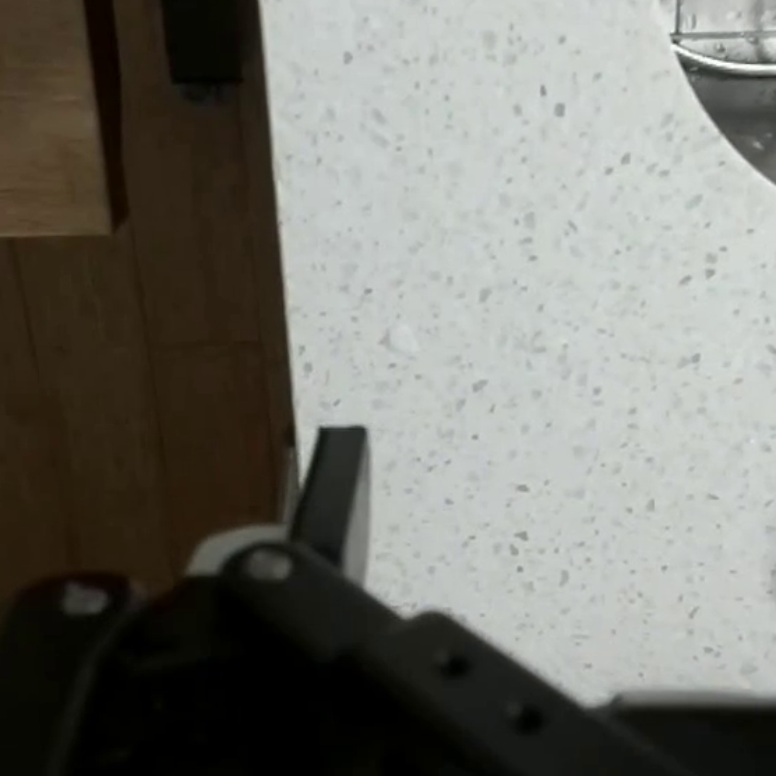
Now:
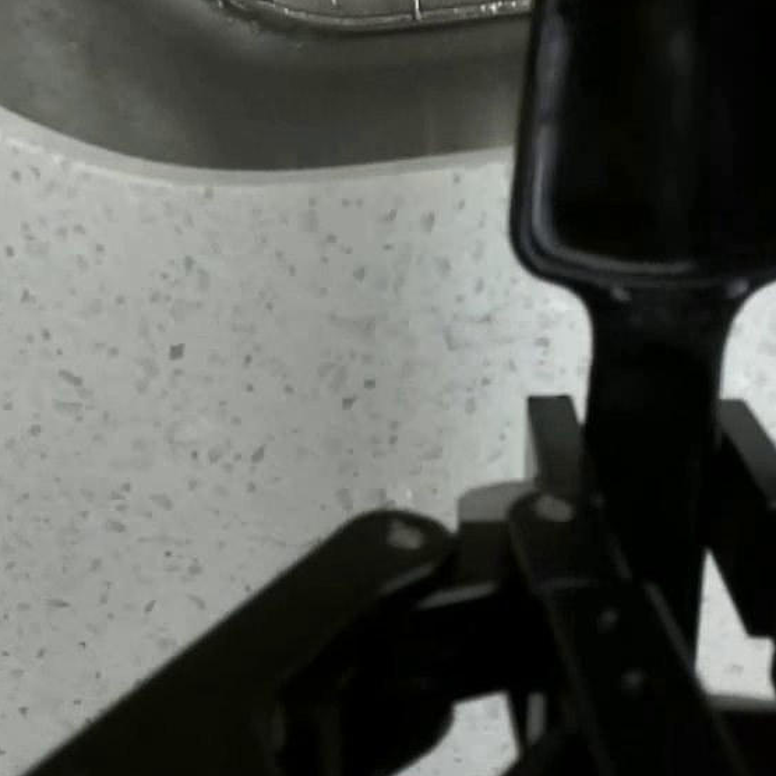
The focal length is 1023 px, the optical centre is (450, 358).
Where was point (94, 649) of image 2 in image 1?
[714, 530]
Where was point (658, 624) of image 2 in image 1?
on the gripper
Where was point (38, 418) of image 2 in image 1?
[735, 374]
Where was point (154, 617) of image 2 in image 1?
[759, 511]
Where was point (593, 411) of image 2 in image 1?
moved
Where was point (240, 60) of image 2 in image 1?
hidden
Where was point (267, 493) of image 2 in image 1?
out of view
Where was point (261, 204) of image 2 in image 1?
out of view
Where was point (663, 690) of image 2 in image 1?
on the gripper
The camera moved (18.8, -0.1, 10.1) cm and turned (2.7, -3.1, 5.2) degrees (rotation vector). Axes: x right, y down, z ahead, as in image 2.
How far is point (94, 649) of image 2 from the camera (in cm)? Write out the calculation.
Same point in image 1: (714, 530)
Lens distortion: small
Without the rotation = (714, 530) rotated by (-2.7, 3.1, -5.2) degrees = (794, 555)
Parallax in x = 794 - 94 = 700 px
Pixels from centre = 794 - 450 = 344 px
Depth = (focal length * move right - pixels from centre * move ahead) / parallax = (1023 * 18.8 - 344 * 10.1) / 700 = (19232.4 - 3474.4) / 700 = 15758 / 700 = 22.5 cm
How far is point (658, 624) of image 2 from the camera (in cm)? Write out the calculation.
Same point in image 1: it moves with the camera, so can't triangulate
Estimated depth ~ 9.8 cm
